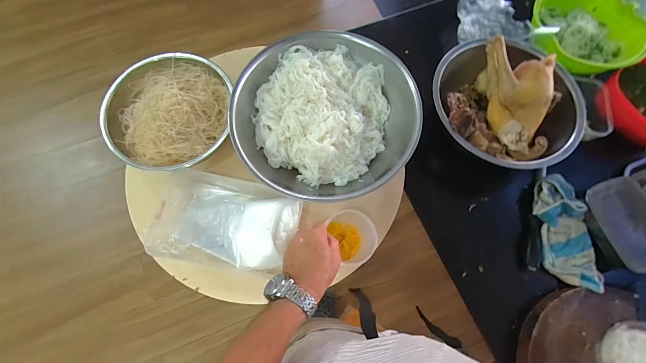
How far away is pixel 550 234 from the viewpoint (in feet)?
2.185

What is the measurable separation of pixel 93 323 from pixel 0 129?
986 mm

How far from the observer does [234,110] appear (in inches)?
23.45

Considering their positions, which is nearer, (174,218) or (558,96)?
(174,218)

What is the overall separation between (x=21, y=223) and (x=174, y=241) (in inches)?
62.72

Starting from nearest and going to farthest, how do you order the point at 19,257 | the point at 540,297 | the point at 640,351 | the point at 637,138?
the point at 640,351 → the point at 540,297 → the point at 637,138 → the point at 19,257

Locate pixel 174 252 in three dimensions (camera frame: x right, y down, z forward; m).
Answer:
(-0.261, 0.124, 0.555)

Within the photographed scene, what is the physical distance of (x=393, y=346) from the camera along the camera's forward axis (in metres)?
0.352

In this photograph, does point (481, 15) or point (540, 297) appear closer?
point (540, 297)

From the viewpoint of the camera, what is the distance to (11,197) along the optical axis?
5.035 ft

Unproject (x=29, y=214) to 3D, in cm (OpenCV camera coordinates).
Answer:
(-144.6, 16.4, 156.3)

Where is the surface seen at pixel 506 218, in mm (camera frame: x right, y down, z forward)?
(403, 82, 696)

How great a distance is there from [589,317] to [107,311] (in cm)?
154.5

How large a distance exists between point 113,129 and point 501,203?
2.665ft

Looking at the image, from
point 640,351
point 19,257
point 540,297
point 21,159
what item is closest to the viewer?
point 640,351

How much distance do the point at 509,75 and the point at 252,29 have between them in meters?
1.425

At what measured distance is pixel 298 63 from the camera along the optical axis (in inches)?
24.74

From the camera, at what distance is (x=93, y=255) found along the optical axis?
1251 millimetres

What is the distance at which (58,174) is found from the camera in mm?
1512

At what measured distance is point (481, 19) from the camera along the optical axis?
79.7 centimetres

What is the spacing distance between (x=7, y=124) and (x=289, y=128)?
1.602 metres

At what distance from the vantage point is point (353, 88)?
64.4 centimetres

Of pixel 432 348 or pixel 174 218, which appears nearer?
pixel 432 348
